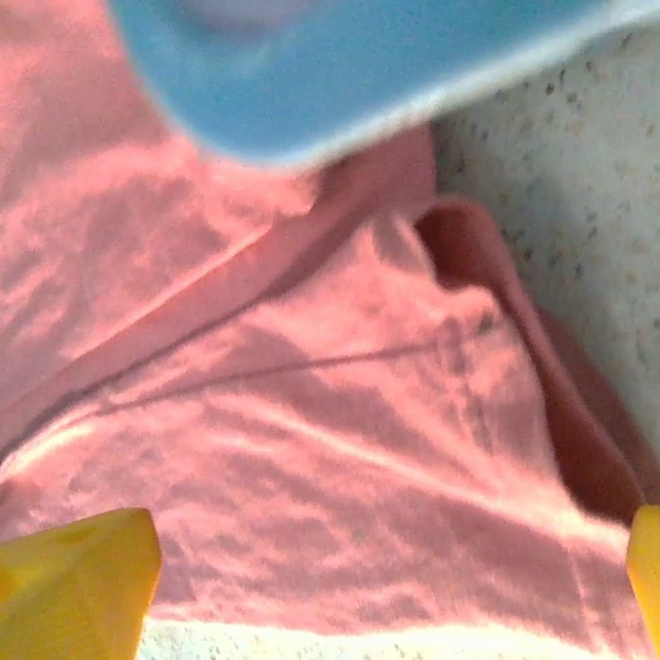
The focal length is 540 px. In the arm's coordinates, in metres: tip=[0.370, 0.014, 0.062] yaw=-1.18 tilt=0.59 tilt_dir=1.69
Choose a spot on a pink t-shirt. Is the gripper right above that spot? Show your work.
Pink t-shirt: pixel (307, 365)
Spot straight below the gripper: (481, 442)
Gap right in the picture ≈ -0.062 m
Gap up in the picture ≈ 0.003 m
Picture right, in the arm's axes = (cos(yaw), sin(yaw)) = (cos(-1.18), sin(-1.18)) = (0.381, -0.925)
Picture up, in the arm's axes = (-sin(yaw), cos(yaw)) = (0.925, 0.381)
Move = gap right * picture right + gap up * picture up = -0.062 * (0.381, -0.925) + 0.003 * (0.925, 0.381) = (-0.021, 0.058) m
New position = tip + move = (0.370, 0.014) + (-0.021, 0.058) = (0.349, 0.072) m
Distance to move = sqrt((-0.021)^2 + 0.058^2) = 0.062 m
Lined up (within 0.02 m)? 0.062 >= 0.02, so no
